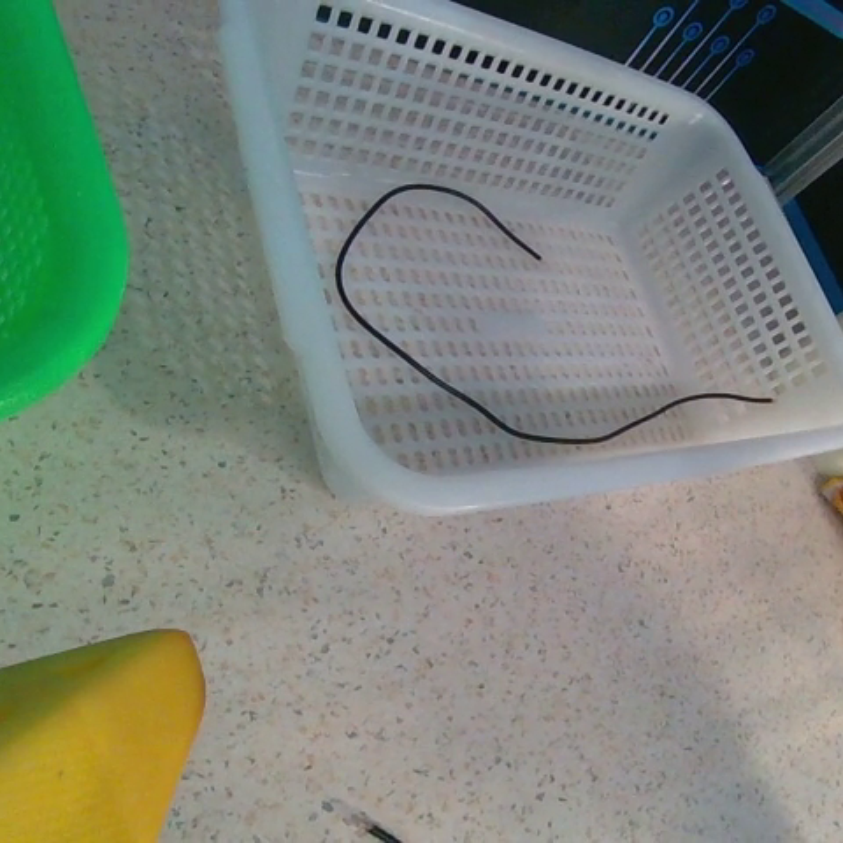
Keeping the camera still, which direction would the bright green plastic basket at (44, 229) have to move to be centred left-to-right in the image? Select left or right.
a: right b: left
a: right
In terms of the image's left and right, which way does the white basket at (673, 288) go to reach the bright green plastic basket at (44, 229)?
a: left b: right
a: left
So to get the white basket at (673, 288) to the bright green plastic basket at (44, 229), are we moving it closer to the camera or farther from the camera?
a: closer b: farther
a: closer
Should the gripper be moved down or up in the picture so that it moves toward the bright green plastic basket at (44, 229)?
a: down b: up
b: up
